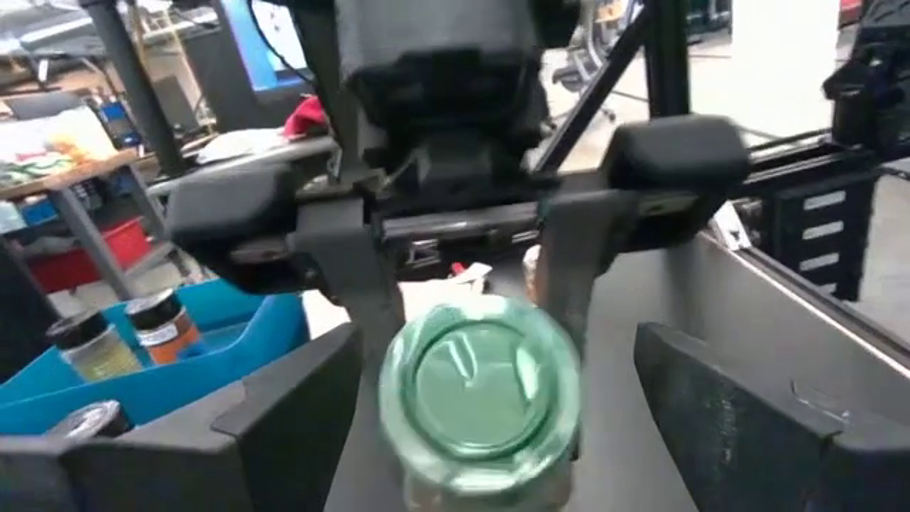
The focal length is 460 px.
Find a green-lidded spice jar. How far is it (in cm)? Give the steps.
Pixel: (478, 381)
Edge pixels: (380, 403), (579, 403)
Size in pixels = 579 − 380 = 199 px
True size ≈ 4.1 cm
Depth = focal length × true size ÷ size in pixels = 460 × 4.1 ÷ 199 = 9.5 cm
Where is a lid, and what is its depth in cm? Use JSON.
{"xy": [77, 329], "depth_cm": 42.7}
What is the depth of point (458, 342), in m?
0.102
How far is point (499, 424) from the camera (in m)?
0.091
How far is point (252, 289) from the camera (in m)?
0.181
